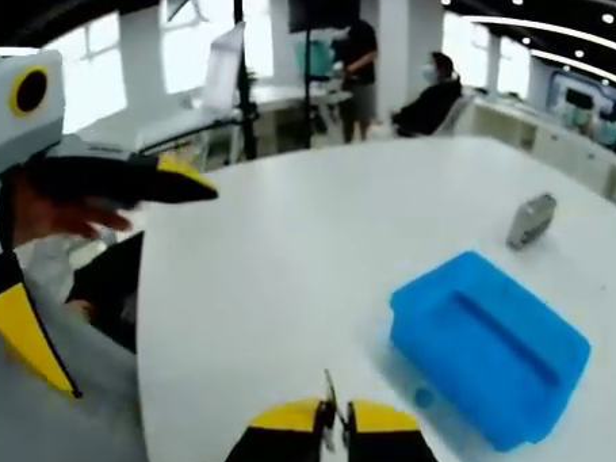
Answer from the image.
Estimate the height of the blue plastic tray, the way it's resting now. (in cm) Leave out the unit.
4.8

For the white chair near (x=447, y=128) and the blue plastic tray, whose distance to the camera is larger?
white chair

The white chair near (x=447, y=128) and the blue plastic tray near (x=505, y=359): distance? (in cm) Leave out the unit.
187.6

